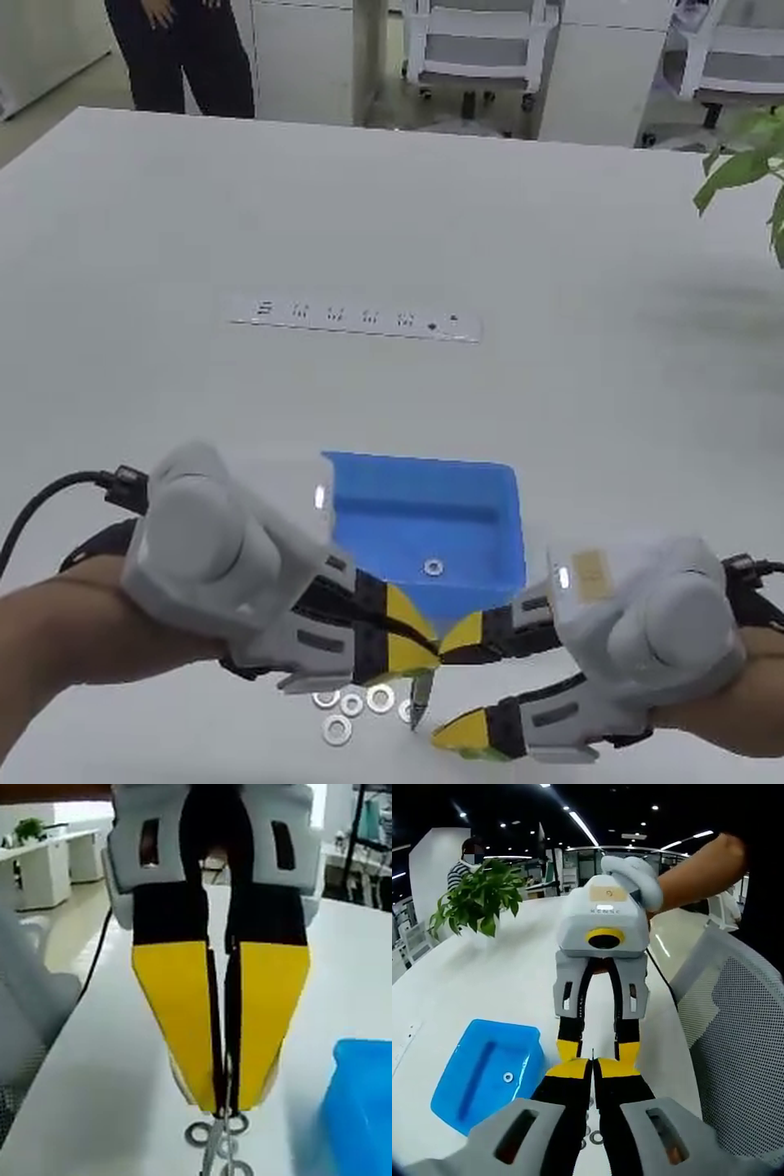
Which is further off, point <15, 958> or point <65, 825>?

point <65, 825>

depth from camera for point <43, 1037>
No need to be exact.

277 mm

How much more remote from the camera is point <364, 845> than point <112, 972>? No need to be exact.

1238 mm

